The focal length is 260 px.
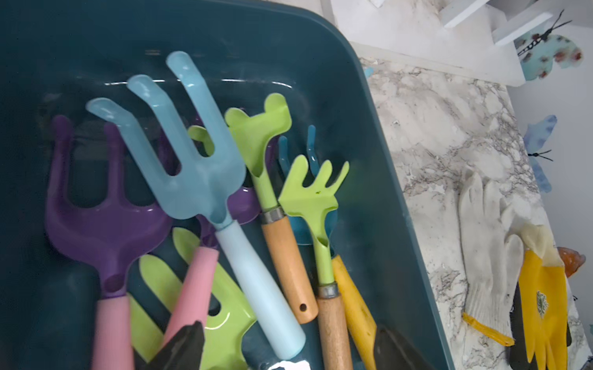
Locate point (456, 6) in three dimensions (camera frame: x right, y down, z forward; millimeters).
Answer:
(229, -240, 390)

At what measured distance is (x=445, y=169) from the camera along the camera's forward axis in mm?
372

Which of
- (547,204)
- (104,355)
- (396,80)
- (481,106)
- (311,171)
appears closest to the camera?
(104,355)

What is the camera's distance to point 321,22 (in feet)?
0.679

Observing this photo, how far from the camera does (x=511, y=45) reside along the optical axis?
0.528 meters

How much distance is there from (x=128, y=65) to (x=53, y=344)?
0.169 metres

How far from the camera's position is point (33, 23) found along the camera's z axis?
0.135 meters

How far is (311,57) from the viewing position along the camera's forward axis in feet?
0.755

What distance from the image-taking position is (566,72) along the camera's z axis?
49.2 cm

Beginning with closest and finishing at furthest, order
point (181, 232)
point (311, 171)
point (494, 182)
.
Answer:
point (181, 232)
point (311, 171)
point (494, 182)

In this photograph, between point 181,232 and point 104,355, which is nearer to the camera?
point 104,355

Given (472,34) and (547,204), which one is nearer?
(472,34)

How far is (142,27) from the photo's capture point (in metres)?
0.165

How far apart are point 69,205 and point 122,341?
0.083 meters

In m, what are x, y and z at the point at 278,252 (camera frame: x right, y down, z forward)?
(-0.014, 0.048, 0.204)

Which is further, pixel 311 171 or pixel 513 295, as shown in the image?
pixel 513 295

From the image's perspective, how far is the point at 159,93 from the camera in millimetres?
161

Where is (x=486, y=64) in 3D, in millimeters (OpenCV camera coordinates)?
(322, -192, 464)

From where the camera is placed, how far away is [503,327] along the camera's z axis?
0.339m

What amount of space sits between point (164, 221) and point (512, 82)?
0.632m

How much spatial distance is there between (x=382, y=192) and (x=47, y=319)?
0.777 ft

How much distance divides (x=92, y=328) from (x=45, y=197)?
80 mm

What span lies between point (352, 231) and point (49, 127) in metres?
0.241
